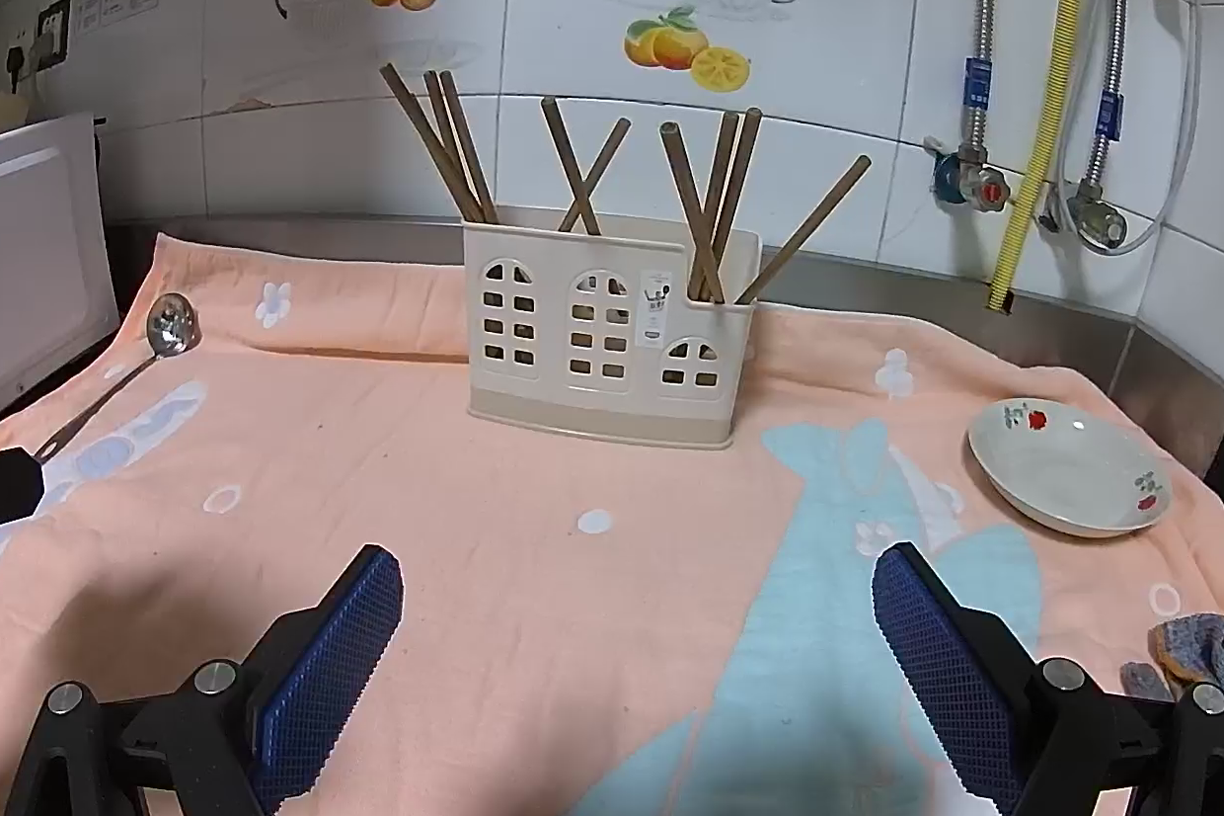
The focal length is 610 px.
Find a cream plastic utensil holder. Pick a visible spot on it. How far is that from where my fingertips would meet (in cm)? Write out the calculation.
Where the fingertips would meet: pixel (637, 550), depth ≈ 12.9 cm
Cream plastic utensil holder: pixel (587, 337), depth ≈ 39.3 cm
Forward = object depth - fingertip depth = 39.3 - 12.9 = 26.4 cm
Right of the fingertips ≈ -3.0 cm
Down from the fingertips ≈ -6.6 cm
Straight-line distance = √(forward² + right² + down²) = √(26.4² + (-3.0)² + (-6.6)²) = 27.4 cm
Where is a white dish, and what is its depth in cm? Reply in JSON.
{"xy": [1070, 470], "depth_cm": 39.6}
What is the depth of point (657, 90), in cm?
44.5
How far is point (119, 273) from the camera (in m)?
0.50
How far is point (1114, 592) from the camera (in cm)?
28.4
